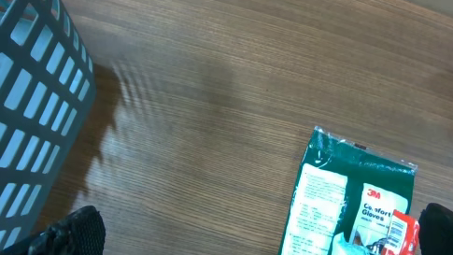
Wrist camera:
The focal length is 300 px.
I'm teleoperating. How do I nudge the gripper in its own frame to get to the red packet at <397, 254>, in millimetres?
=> right 146 millimetres, down 204 millimetres, forward 154 millimetres
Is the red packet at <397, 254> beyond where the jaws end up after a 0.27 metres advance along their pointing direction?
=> no
